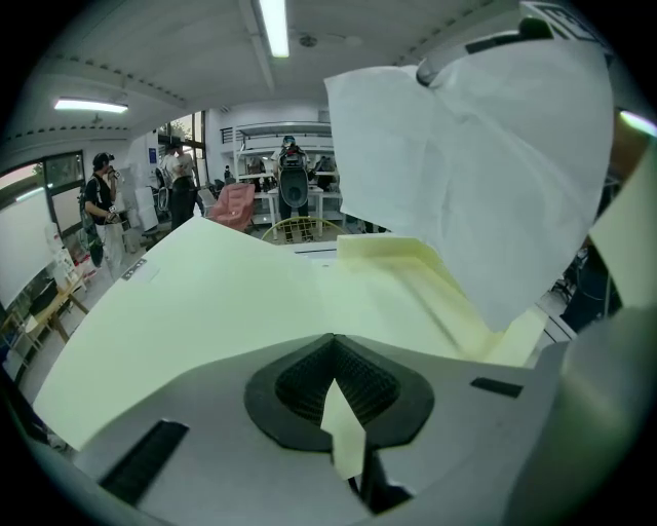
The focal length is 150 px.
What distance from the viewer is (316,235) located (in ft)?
8.08

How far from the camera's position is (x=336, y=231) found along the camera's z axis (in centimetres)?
263.7

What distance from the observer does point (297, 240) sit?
217.7cm

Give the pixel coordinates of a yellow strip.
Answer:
(342, 433)

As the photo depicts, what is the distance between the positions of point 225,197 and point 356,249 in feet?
9.25

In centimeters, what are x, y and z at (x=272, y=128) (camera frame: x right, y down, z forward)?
(-97.8, -220.9, 200.5)

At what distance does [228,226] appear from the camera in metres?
2.07

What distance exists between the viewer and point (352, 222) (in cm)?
315.0

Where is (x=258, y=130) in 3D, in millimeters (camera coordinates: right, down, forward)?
(-1237, -2214, 2003)

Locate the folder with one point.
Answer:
(195, 318)

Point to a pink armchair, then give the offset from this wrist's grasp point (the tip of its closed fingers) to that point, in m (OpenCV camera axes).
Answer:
[235,202], offset (-1.601, -1.037, 2.132)

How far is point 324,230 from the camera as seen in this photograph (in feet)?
8.74

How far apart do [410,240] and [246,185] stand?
282.6cm

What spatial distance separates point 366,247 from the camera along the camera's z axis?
1.033 ft

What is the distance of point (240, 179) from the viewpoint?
88.21 inches
